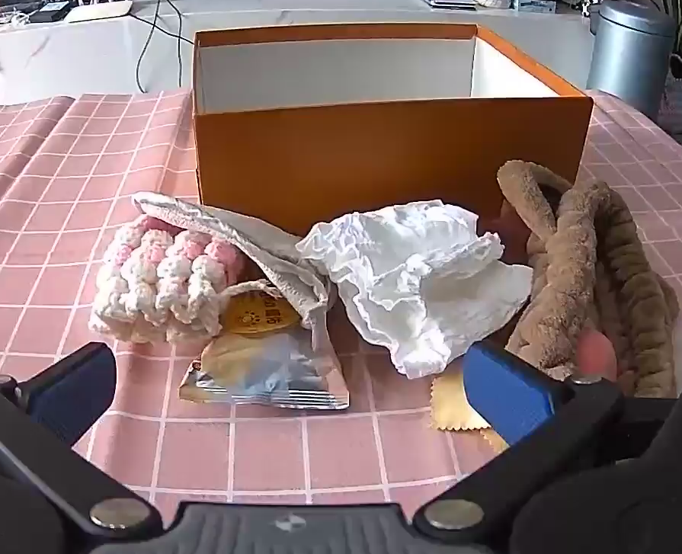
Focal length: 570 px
Depth estimate for pixel (x=402, y=8), please. Roughly is fine. Around 149 cm.
Which is at a greater distance from the camera, pixel (x=221, y=295) or pixel (x=257, y=161)? Pixel (x=257, y=161) is the farther one.
Find the depth of pixel (x=461, y=292). Roughly is fine. I'd estimate 32 cm.
At what distance from the camera does pixel (x=184, y=377) appear? Roughly is fine. 30 cm or so.
